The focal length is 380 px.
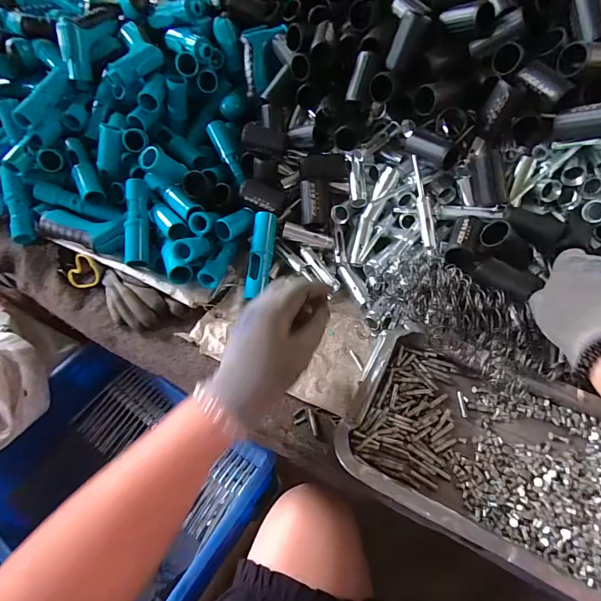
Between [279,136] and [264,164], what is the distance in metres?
0.051

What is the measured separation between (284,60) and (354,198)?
254 millimetres

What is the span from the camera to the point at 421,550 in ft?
2.737

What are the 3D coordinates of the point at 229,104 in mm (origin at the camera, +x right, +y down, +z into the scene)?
(-113, -310, 603)

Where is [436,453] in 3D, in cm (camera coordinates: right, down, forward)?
(13.2, 14.8, 37.0)

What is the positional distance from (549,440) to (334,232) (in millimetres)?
346

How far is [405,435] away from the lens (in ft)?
1.242

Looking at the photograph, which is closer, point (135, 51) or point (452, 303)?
point (452, 303)

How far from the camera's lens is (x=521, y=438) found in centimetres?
37.8

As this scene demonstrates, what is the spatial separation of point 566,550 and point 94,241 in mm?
603

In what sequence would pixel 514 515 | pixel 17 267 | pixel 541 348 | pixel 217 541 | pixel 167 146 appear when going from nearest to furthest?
1. pixel 514 515
2. pixel 541 348
3. pixel 217 541
4. pixel 17 267
5. pixel 167 146

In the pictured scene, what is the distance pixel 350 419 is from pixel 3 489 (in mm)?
557

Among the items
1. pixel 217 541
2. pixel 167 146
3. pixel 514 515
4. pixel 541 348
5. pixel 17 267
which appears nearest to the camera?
pixel 514 515

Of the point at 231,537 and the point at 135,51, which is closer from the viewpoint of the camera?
the point at 231,537

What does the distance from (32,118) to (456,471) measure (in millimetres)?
689

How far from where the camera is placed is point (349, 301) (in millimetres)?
503

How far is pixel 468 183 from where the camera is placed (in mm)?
480

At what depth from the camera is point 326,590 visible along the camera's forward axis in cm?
40.6

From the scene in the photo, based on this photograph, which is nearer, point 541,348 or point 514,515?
point 514,515

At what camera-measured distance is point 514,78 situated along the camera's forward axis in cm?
46.4

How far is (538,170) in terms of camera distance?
464mm

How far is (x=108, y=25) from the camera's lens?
0.603 metres

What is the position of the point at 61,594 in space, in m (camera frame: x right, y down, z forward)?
(-0.168, 0.207, 0.269)
